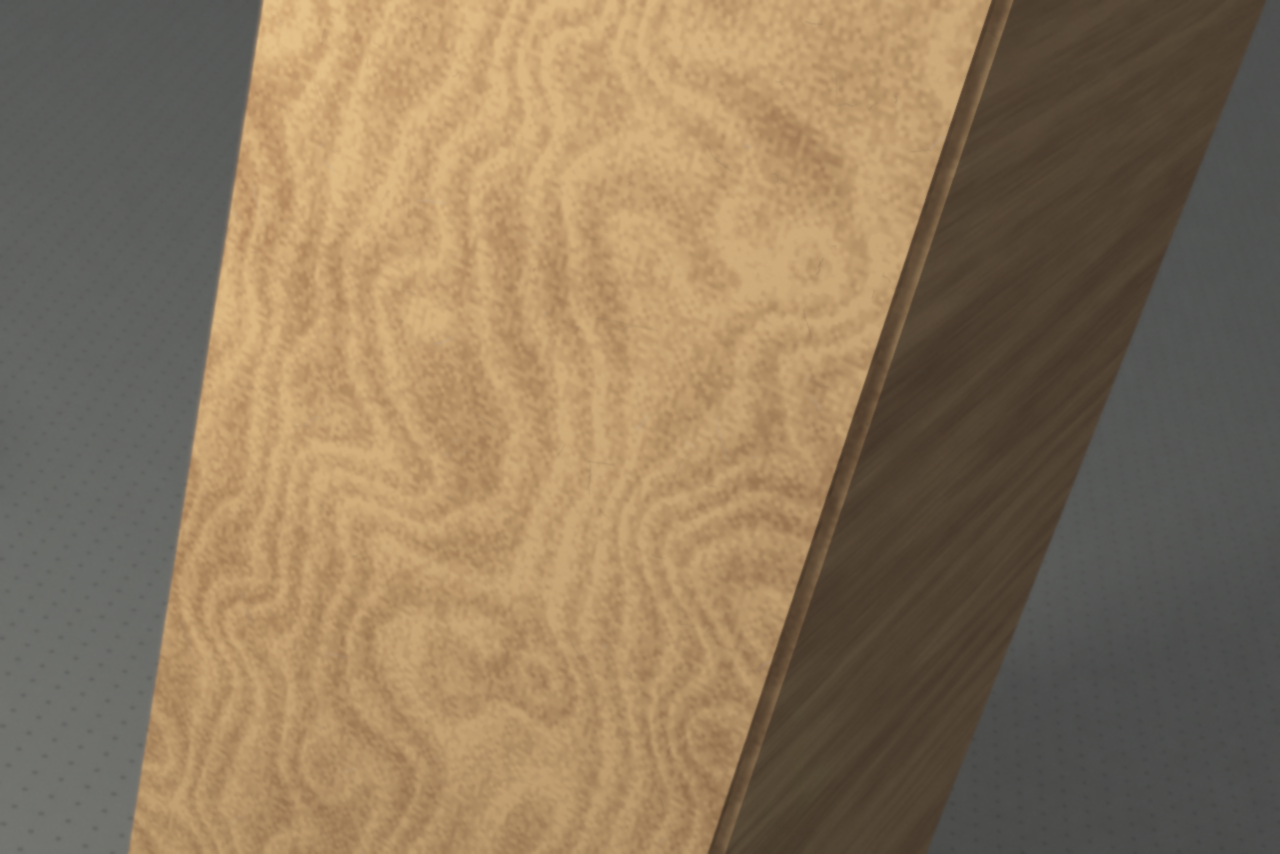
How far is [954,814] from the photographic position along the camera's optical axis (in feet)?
3.56

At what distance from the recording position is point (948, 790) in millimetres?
856

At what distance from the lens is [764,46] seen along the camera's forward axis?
0.48m

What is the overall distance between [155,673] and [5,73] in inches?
27.77

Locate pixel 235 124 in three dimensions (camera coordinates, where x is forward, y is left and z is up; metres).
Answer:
(1.597, 0.301, 0.225)

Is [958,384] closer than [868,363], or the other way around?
[868,363]

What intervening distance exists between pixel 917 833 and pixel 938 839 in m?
0.24

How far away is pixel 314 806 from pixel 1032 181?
0.28 meters

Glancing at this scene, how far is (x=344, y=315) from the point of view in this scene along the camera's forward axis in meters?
0.56

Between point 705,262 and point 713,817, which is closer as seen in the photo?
point 705,262

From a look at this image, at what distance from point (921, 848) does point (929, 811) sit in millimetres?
31

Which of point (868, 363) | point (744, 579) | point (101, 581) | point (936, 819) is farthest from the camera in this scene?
point (101, 581)

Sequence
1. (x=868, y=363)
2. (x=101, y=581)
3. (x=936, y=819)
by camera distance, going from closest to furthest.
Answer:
(x=868, y=363) < (x=936, y=819) < (x=101, y=581)

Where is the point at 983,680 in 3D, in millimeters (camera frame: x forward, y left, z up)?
(810, -130, -96)

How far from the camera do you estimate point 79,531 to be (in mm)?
1114

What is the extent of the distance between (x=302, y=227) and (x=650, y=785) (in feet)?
0.57

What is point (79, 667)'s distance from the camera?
1.02m

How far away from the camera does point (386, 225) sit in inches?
21.52

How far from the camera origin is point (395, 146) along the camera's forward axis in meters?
0.54

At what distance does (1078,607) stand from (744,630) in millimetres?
793

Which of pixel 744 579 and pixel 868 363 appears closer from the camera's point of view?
pixel 868 363

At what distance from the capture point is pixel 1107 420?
151.7 centimetres

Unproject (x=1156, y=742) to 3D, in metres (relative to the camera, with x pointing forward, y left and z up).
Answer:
(1.183, -0.285, -0.174)
